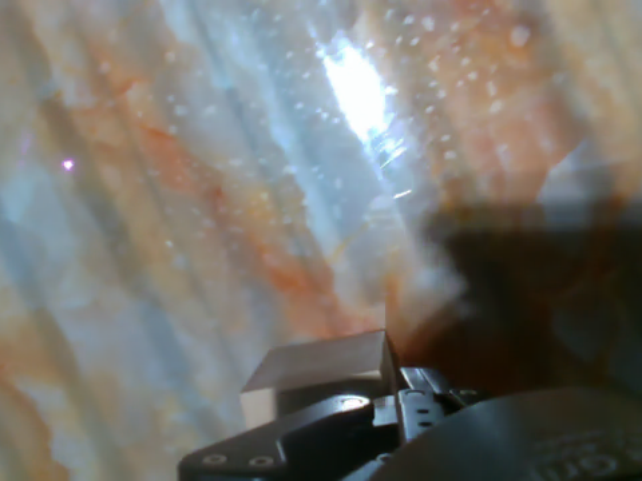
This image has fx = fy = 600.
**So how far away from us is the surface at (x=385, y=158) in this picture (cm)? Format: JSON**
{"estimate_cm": 23.3}

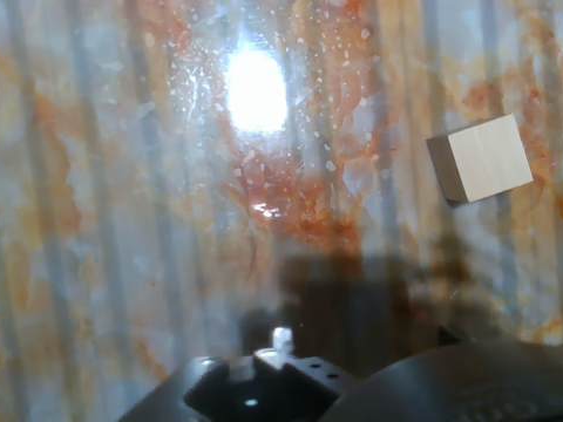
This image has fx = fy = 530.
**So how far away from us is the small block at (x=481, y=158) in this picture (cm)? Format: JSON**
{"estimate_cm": 37.6}

